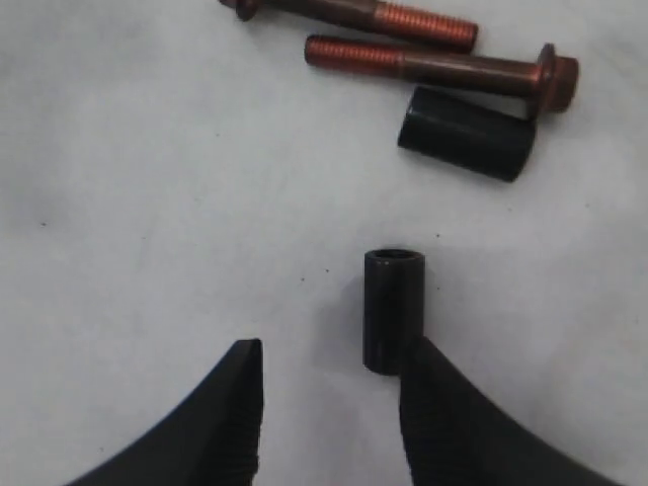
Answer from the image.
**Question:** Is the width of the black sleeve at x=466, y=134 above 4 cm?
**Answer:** no

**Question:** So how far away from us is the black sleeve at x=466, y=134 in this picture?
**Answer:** approx. 134 mm

